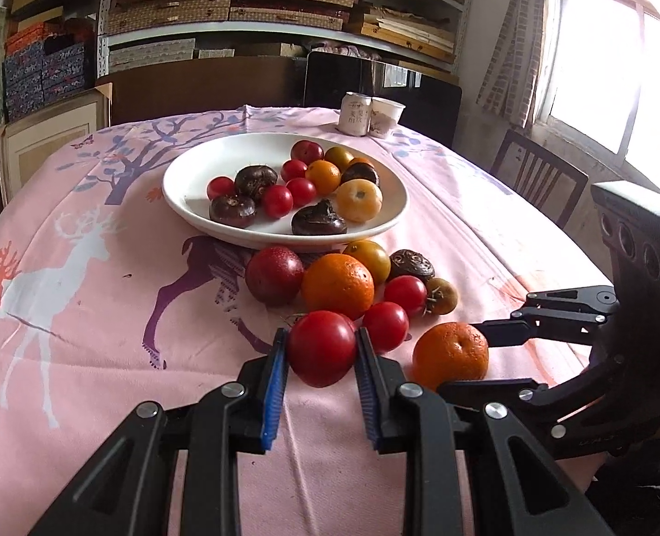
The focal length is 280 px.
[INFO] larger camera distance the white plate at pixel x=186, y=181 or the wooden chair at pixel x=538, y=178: The wooden chair
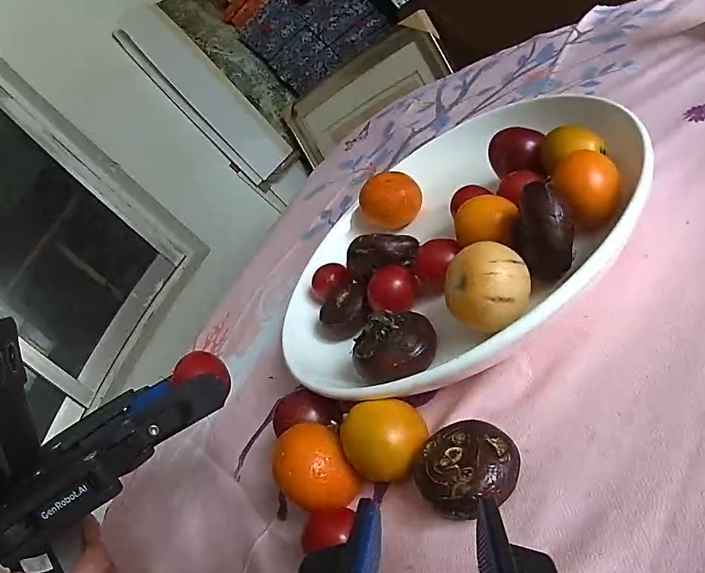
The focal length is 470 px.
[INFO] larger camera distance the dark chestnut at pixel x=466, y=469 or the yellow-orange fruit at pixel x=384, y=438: The yellow-orange fruit
